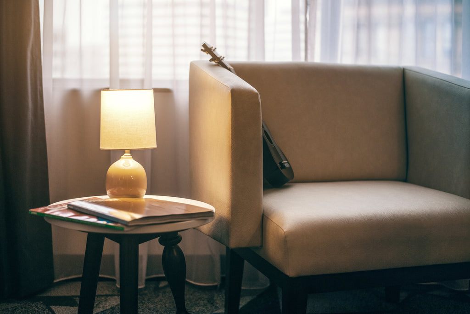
Tell me how far into the scene the magazine at (142, 210) sits, measured from the camera. Report lengths in feet. Answer in a sentence.
Answer:
The magazine at (142, 210) has a depth from the camera of 4 ft.
How far off is the chair back cushion at (333, 118) from whoever took this picture? Report lengths in feet. Answer in a sentence.
Answer:
The distance from the camera to the chair back cushion at (333, 118) is 6 ft.
From the camera, how far is the chair armrest at (227, 154)? Report lengths in feet. Answer in a sentence.
Answer:
The chair armrest at (227, 154) appears at a camera distance of 4 ft.
Quick one: depth of the table lamp at (126, 137)? Report lengths in feet. Answer in a sentence.
Answer:
The estimated depth of the table lamp at (126, 137) from the camera is 5 ft.
